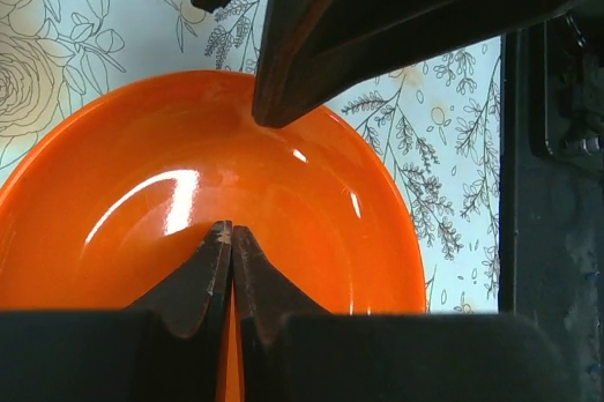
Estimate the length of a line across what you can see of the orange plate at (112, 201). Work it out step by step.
Physical size ≈ 12.9 cm
Edges: (3, 188), (399, 194)
Size in the image = √((399 - 3)² + (194 - 188)²) = 396 px
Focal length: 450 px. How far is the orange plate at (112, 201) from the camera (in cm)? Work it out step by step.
Distance = focal length × physical size / size in the image = 450 × 12.9 / 396 = 14.7 cm
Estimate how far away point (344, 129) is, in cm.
16.1
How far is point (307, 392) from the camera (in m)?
0.031
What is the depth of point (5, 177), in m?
0.139
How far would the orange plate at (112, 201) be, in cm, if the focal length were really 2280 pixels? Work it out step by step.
Distance = focal length × physical size / size in the image = 2280 × 12.9 / 396 = 74.3 cm
